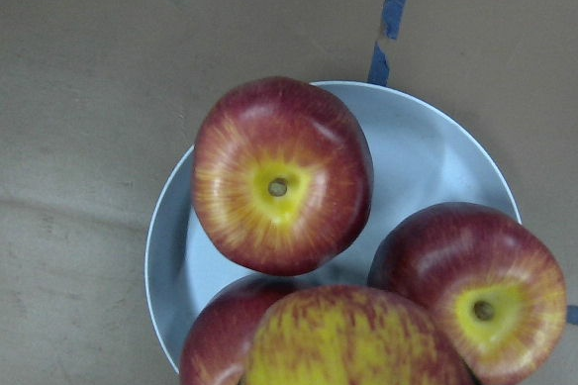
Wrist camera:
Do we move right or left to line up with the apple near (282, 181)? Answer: From what I can see, left.
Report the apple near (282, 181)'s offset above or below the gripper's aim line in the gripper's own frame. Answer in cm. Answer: It's 6.4 cm up.
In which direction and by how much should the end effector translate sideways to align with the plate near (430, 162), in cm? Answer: It comes to 4.2 cm right.
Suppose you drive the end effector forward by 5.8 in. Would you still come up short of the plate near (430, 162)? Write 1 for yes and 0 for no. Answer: 0
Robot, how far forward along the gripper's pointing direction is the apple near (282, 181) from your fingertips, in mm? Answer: I'd say 7 mm.
